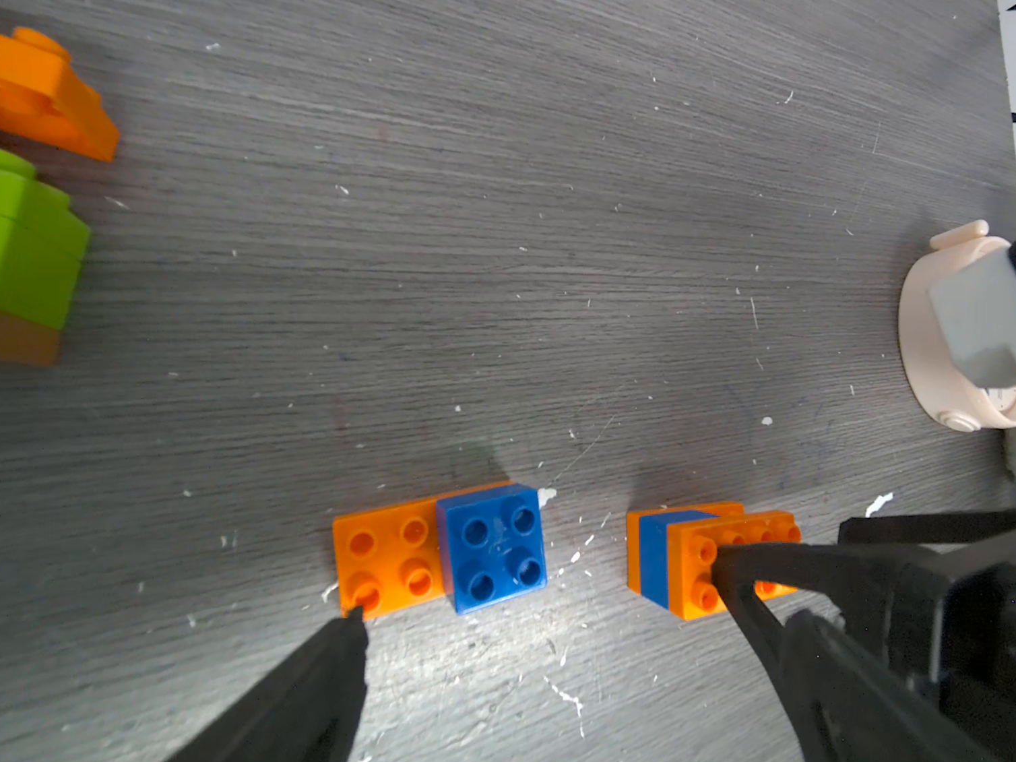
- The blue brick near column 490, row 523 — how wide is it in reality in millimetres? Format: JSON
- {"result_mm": 33}
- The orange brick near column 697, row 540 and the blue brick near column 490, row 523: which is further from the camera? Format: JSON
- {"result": "orange brick"}
